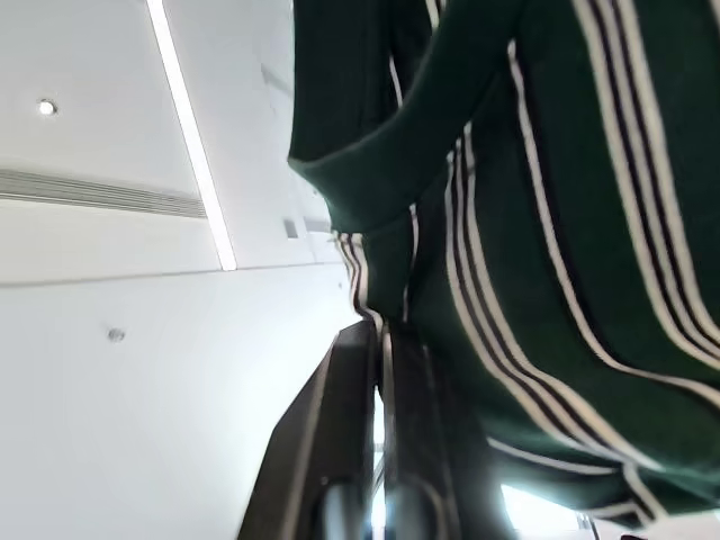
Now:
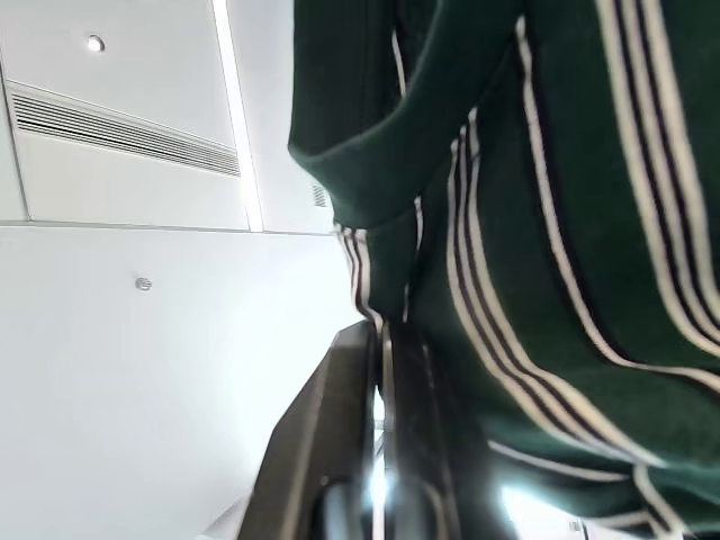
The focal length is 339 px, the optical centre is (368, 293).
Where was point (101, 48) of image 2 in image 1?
[53, 111]
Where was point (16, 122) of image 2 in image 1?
out of view
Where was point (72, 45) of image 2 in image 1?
[21, 110]
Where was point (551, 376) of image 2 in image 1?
moved
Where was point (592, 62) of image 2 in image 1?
moved
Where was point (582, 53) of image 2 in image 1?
moved
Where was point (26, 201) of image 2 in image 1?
out of view
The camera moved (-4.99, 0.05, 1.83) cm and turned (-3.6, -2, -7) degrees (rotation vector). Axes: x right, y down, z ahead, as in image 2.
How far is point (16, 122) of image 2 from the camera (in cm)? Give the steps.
Same point in image 1: out of view, so can't triangulate
Estimated depth ≈ 87.7 cm
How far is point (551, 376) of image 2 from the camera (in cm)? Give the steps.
Same point in image 1: it moved, so can't triangulate
Estimated depth ≈ 7.7 cm
